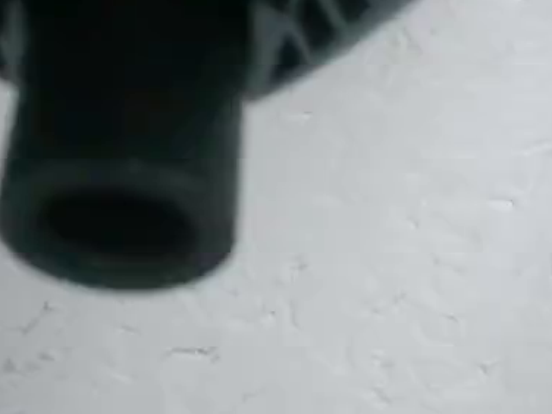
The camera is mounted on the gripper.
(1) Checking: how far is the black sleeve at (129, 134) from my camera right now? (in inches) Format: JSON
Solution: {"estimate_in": 2.4}
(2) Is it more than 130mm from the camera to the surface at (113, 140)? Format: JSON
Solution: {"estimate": false}
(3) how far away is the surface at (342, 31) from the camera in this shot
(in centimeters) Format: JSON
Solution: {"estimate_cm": 6.7}
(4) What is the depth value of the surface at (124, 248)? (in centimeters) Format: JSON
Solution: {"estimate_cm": 6.7}
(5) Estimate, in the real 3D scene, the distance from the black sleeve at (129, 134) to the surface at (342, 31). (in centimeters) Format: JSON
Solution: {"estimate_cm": 2.4}
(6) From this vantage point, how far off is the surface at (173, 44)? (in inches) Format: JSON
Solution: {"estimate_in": 2.5}
